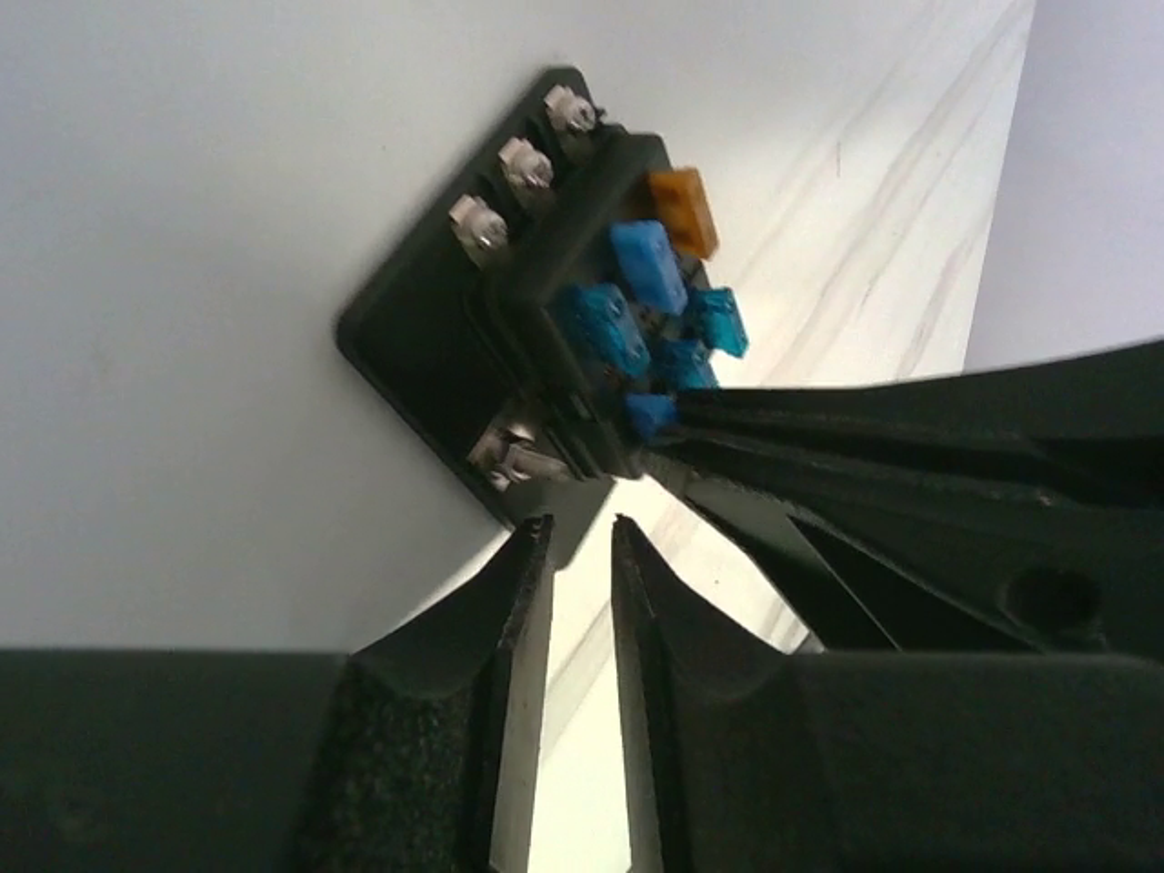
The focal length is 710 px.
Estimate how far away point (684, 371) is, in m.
0.151
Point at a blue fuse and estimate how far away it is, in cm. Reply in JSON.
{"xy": [648, 264], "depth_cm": 12.6}
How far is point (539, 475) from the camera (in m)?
0.153
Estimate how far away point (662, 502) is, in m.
0.215
